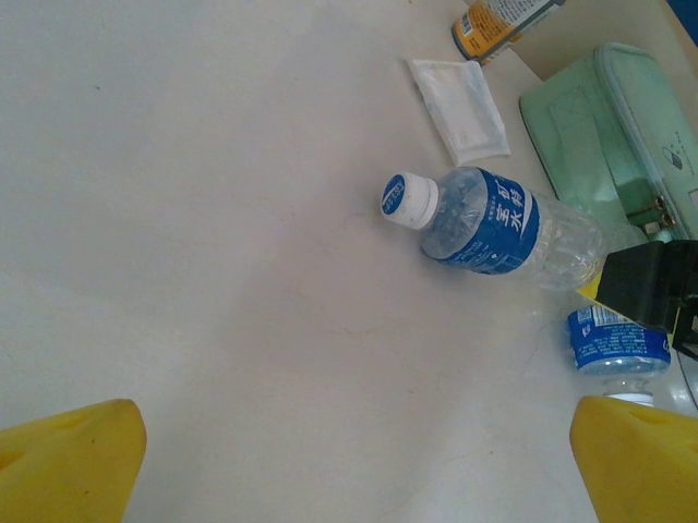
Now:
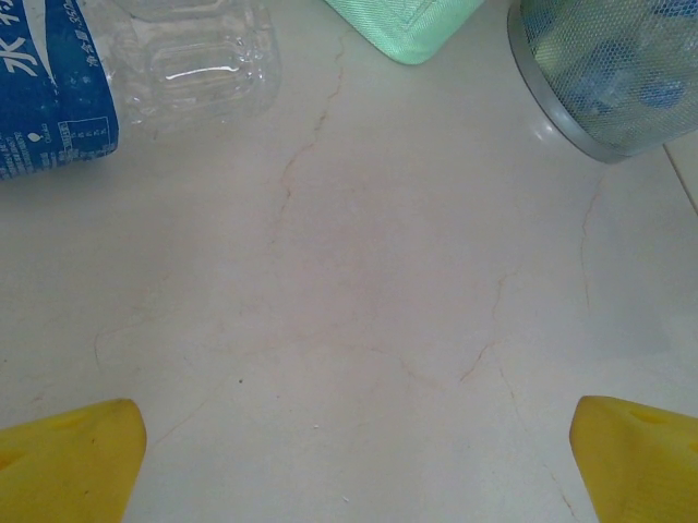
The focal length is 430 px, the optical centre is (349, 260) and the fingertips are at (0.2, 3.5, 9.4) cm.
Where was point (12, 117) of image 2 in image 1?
[497, 244]
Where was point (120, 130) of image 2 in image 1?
[518, 267]
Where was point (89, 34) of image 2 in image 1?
[540, 221]
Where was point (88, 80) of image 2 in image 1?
[530, 241]
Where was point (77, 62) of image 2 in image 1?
[532, 232]
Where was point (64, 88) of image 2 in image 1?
[521, 241]
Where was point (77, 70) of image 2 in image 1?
[530, 235]
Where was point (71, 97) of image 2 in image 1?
[520, 246]
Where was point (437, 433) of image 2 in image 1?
out of view
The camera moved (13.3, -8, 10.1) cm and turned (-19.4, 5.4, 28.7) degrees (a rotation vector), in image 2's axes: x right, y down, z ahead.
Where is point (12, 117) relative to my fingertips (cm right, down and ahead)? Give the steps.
Match in image 1: (497, 244)
Lens distortion: small
Without the rotation = (497, 244) rotated by (19.4, -5.4, -28.7) degrees = (401, 32)
Shift in x = 401 - 12 = 389 px
Pixels from centre = 401 - 349 = 52 px
Depth = (focal length * move right - pixels from centre * move ahead) / shift = (430 * 13.3 - 52 * 10.1) / 389 = (5719 - 525.2) / 389 = 5193.8 / 389 = 13.4 cm
Right of the camera = (x - centre x) * depth / focal length = (12 - 349) * 13.4 / 430 = -10.5 cm
Down from the camera = (y - centre y) * depth / focal length = (117 - 260) * 13.4 / 430 = -4.5 cm
Offset = (right, down, depth) - fingertips = (-10.5, -4.5, 13.4) - (0.2, 3.5, 9.4) = (-10.7, -8.0, 4.0) cm
If I closed now, would that point be between the fingertips? no
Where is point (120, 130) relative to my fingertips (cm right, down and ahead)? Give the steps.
Match in image 1: (518, 267)
Lens distortion: small
Without the rotation = (518, 267) rotated by (19.4, -5.4, -28.7) degrees = (431, 46)
Shift in x = 431 - 120 = 311 px
Pixels from centre = 431 - 349 = 82 px
Depth = (focal length * move right - pixels from centre * move ahead) / shift = (430 * 13.3 - 82 * 10.1) / 311 = (5719 - 828.2) / 311 = 4890.8 / 311 = 15.7 cm
Right of the camera = (x - centre x) * depth / focal length = (120 - 349) * 15.7 / 430 = -8.4 cm
Down from the camera = (y - centre y) * depth / focal length = (130 - 260) * 15.7 / 430 = -4.7 cm
Offset = (right, down, depth) - fingertips = (-8.4, -4.7, 15.7) - (0.2, 3.5, 9.4) = (-8.6, -8.2, 6.3) cm
If I closed now, would that point be between the fingertips? no
